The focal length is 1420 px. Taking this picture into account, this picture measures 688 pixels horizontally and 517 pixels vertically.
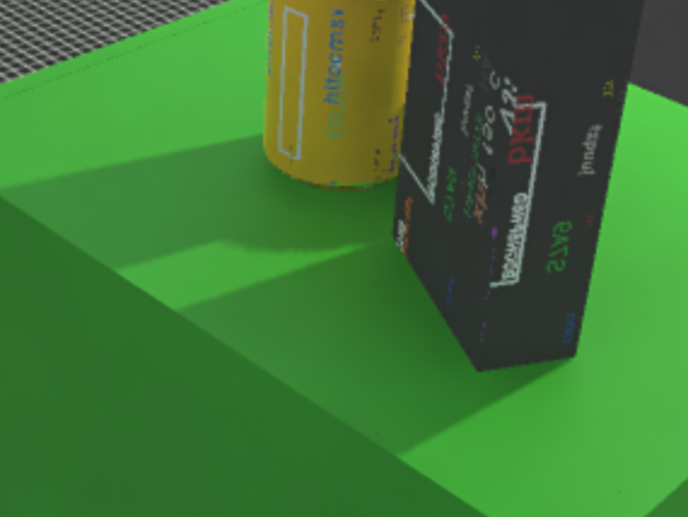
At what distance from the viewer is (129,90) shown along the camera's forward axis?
2.224 ft

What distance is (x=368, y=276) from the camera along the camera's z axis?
1.841 feet

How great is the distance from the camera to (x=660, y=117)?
2.259 feet

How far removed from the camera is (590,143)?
47.2 centimetres

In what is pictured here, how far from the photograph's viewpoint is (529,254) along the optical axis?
0.491m

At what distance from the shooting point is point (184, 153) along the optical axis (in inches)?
24.88

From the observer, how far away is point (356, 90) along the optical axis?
0.580 metres
